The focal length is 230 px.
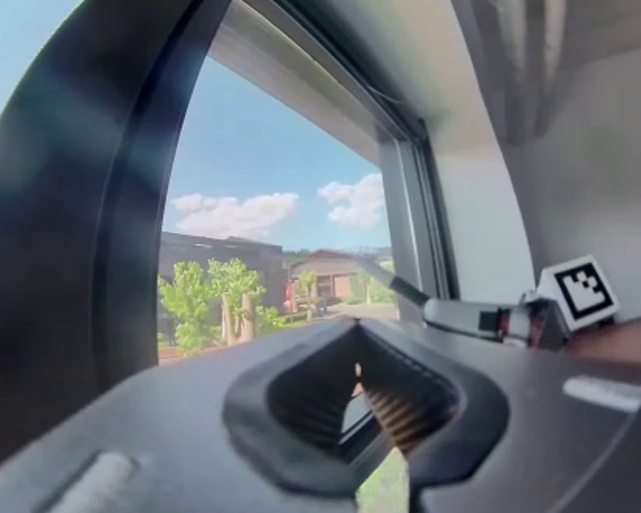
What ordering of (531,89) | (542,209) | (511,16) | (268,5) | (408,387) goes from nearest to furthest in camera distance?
(408,387) → (268,5) → (511,16) → (531,89) → (542,209)

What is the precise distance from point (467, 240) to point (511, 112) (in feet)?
3.072

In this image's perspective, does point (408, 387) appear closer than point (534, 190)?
Yes

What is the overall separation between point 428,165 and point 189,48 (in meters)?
0.830

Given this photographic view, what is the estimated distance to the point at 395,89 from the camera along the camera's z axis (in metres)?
0.614

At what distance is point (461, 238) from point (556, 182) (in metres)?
1.135

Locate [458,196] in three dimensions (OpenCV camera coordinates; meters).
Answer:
(0.479, -0.196, 0.713)

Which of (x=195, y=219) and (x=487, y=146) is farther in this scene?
(x=487, y=146)

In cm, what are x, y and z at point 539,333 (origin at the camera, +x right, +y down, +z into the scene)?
(19.5, 8.2, 16.4)

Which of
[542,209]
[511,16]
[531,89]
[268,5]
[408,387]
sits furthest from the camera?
[542,209]

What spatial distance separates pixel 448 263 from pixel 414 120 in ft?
1.705

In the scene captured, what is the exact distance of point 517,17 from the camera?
0.361 m

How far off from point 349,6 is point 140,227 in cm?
61.0

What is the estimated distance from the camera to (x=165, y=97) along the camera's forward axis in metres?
0.134

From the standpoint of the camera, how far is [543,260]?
110.9 centimetres

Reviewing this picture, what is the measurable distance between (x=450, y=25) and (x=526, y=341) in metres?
0.696

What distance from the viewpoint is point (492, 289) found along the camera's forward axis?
0.645 metres

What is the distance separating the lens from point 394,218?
0.814 metres

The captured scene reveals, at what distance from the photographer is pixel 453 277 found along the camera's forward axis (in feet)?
2.393

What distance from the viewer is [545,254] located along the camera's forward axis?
3.613ft

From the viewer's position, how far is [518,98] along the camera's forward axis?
2.516ft

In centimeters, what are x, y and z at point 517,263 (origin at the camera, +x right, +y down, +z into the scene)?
(60.0, 4.8, 58.8)

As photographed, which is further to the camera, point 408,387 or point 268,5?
point 268,5
